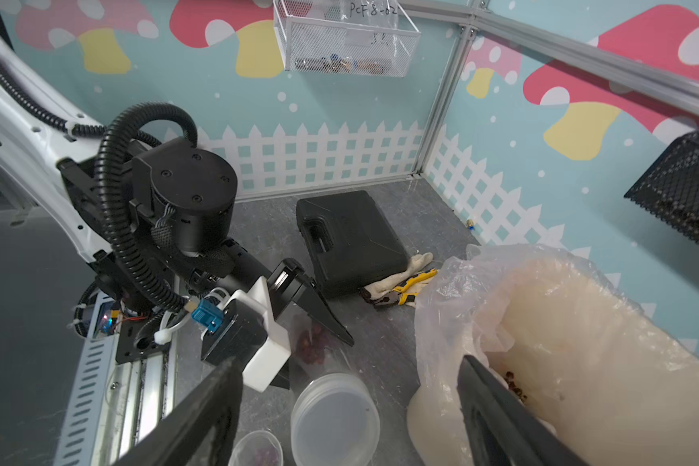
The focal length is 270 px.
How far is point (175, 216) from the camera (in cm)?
19.2
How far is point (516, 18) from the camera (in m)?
0.598
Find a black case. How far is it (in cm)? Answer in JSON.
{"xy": [353, 245], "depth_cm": 56.7}
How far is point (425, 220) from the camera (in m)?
0.759
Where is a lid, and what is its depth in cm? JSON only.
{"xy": [335, 417], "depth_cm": 16.5}
